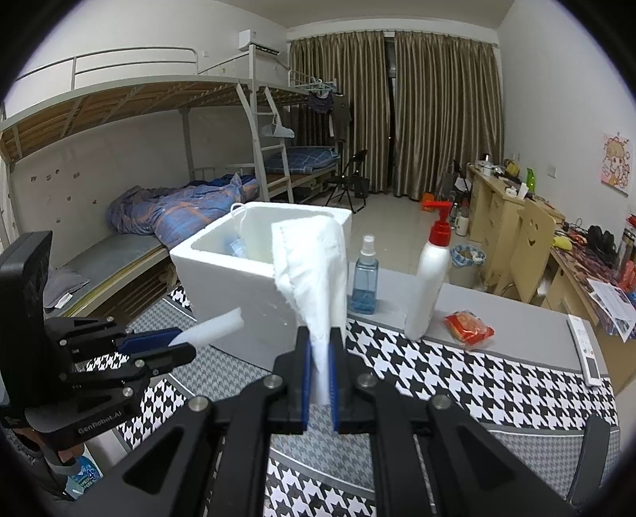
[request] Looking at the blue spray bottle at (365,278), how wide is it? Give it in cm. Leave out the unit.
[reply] 3.6
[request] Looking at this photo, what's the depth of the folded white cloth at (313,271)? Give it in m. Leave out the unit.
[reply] 0.121
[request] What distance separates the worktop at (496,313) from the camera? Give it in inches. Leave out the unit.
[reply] 14.1
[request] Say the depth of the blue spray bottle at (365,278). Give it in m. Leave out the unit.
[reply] 0.357
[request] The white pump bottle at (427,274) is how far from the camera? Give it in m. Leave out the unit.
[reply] 0.273
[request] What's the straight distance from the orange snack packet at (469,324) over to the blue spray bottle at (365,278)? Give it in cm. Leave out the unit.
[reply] 18.2
